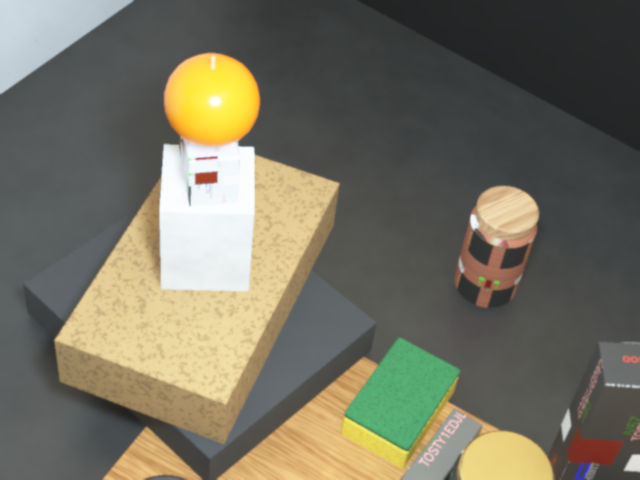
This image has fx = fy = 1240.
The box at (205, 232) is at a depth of 98 centimeters.
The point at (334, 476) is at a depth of 105 centimeters.
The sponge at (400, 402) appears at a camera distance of 107 centimeters.
